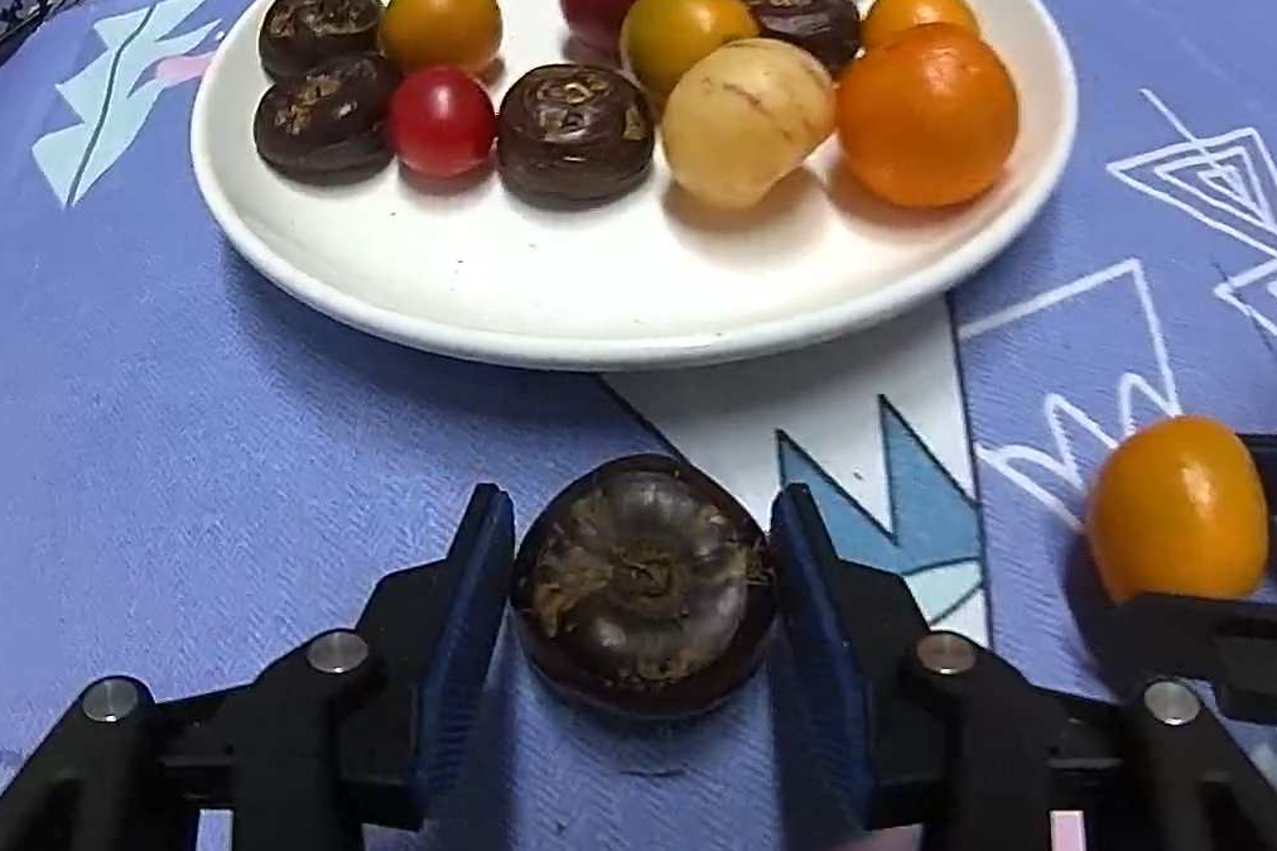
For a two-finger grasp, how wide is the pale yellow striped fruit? 4.1 cm
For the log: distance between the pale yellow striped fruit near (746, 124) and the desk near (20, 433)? 20.9 cm
